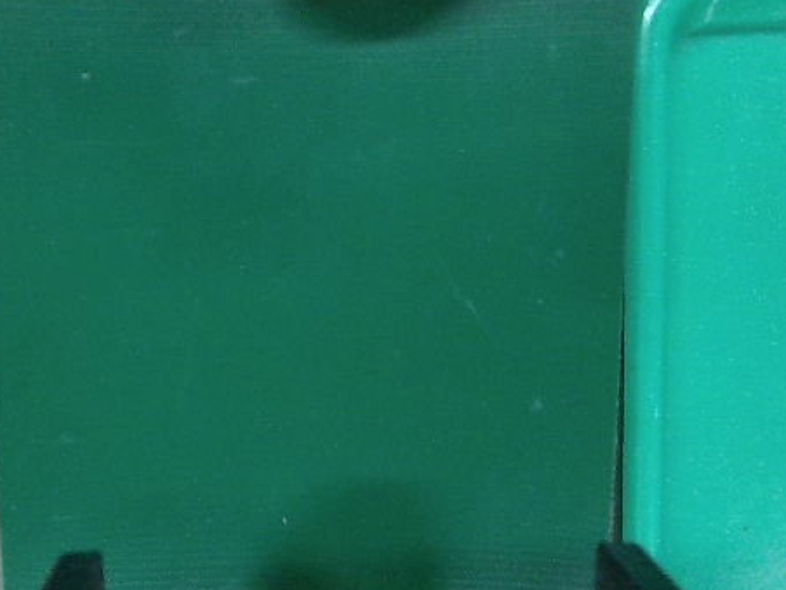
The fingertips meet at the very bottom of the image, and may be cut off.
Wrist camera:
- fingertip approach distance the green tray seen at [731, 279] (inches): 4.0
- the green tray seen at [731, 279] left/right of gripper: right
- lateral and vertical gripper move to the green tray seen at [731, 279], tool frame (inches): right 5.1; up 1.8
